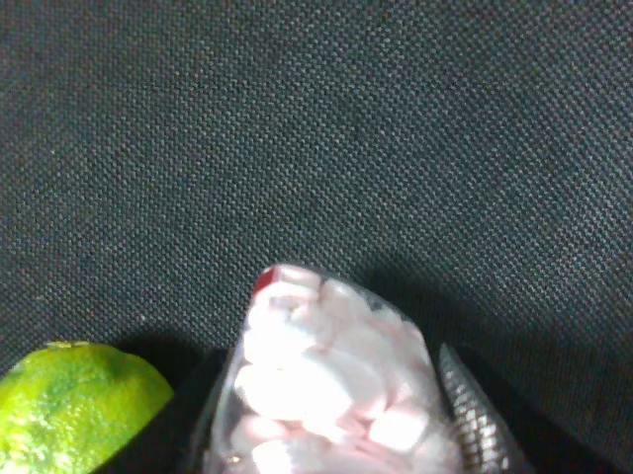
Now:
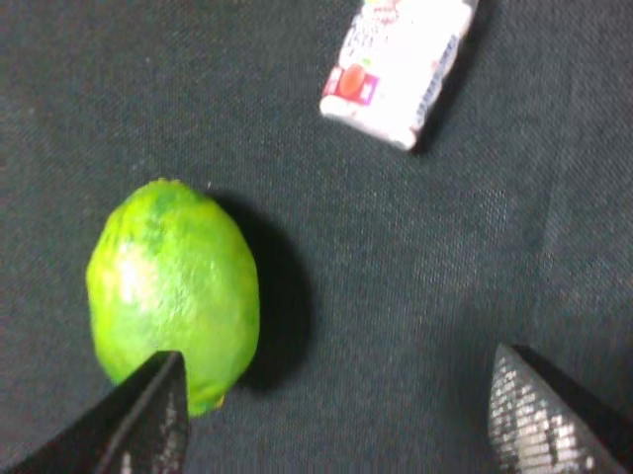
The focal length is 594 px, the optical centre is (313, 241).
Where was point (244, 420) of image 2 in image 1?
out of view
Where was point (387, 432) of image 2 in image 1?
out of view
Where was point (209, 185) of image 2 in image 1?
[140, 324]
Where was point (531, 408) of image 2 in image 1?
on the gripper
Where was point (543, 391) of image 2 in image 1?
on the gripper
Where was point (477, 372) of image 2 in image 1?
out of view
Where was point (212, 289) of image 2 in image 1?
out of view
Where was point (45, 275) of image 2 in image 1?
out of view
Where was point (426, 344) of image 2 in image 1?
out of view
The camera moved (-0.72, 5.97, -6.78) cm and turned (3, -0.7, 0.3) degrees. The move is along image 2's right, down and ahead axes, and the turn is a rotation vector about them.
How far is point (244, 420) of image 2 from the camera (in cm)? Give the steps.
In image 1: out of view, so can't triangulate
Depth by eye ≈ 27.3 cm
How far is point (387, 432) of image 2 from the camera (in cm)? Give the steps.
In image 1: out of view, so can't triangulate
Depth by eye ≈ 27.2 cm
